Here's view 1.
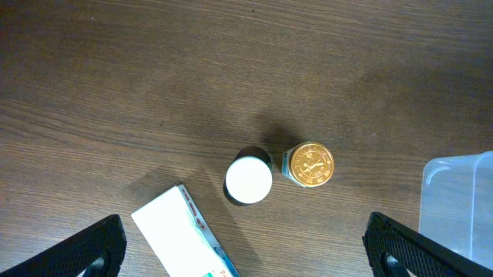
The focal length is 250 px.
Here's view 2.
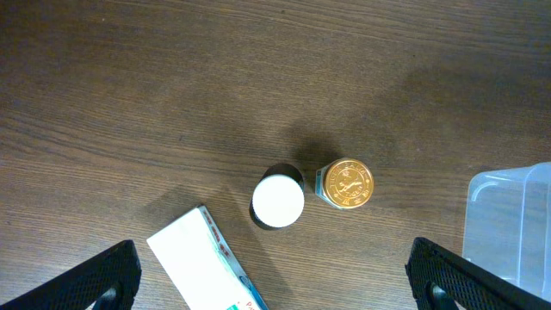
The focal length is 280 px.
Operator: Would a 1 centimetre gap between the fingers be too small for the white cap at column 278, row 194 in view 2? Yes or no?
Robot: yes
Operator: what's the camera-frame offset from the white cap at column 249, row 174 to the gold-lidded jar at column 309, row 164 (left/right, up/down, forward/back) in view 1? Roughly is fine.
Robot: 5 centimetres to the right, 0 centimetres up and 6 centimetres forward
